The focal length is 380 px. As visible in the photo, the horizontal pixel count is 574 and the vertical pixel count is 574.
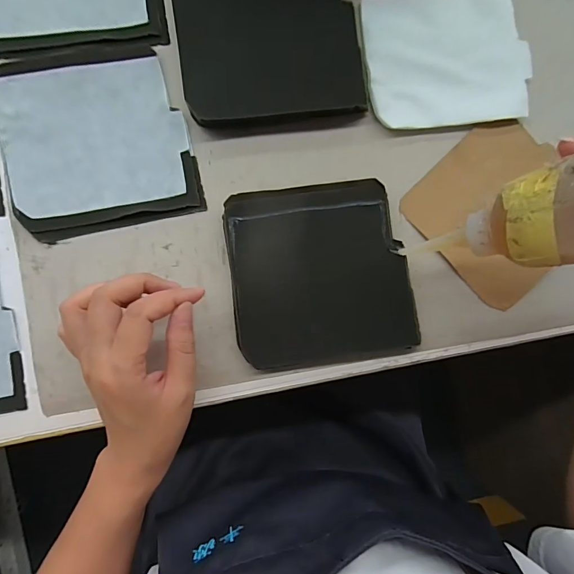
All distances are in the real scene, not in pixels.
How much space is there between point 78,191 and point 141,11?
5.87 inches

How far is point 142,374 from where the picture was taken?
9.41 inches

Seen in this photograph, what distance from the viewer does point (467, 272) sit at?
31.6cm

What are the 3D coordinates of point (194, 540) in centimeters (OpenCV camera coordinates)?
(-6.8, 18.7, 27.1)

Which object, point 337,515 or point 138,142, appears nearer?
point 337,515

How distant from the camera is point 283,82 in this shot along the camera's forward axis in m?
0.309

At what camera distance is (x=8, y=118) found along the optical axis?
0.991 feet

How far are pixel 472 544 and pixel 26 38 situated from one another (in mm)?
494

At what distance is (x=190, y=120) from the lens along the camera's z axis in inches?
12.27

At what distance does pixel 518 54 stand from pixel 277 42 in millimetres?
198

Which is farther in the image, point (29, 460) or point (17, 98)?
point (29, 460)

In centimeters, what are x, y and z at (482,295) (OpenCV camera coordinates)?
(16.3, 0.8, 31.7)

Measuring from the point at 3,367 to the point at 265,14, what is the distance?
333mm

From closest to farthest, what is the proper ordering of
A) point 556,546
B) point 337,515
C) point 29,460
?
point 337,515 < point 556,546 < point 29,460

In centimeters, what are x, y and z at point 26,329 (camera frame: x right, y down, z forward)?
(-19.8, 3.4, 29.3)

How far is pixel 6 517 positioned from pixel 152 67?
96.7 centimetres

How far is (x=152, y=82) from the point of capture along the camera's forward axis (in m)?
0.311

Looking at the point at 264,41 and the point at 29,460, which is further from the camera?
the point at 29,460

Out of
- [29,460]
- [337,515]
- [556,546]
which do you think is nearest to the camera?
[337,515]

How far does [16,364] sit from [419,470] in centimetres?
40.0

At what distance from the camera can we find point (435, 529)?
10.07 inches

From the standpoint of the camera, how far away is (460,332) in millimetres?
313

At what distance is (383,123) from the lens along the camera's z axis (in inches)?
12.44
